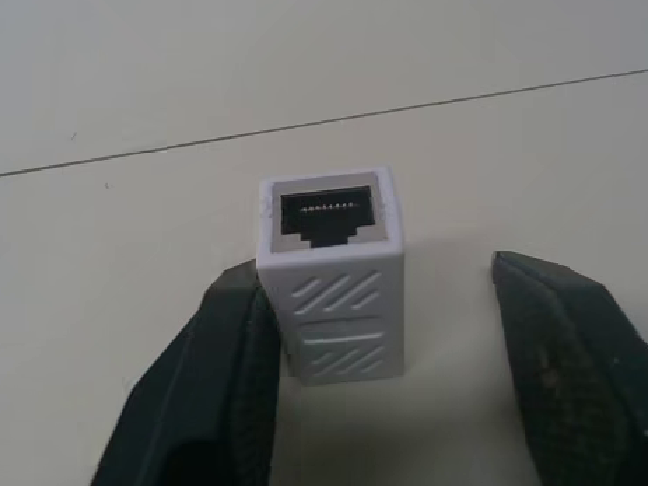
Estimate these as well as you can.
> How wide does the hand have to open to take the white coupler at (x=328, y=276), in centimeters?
I'd estimate 2.0 centimeters.
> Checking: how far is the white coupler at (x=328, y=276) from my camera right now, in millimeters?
That's 78 millimeters.
